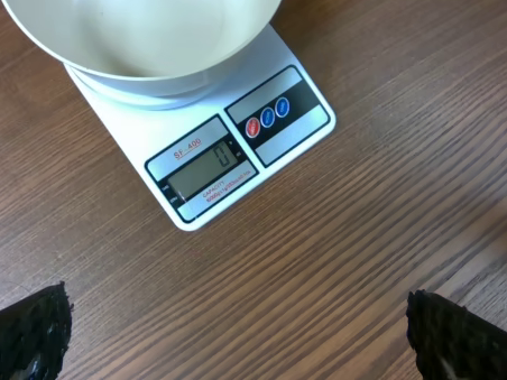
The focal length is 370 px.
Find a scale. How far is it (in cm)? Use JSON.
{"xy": [208, 148], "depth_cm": 27.1}
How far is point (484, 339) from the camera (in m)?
0.07
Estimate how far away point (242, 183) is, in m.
0.28
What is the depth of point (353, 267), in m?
0.29
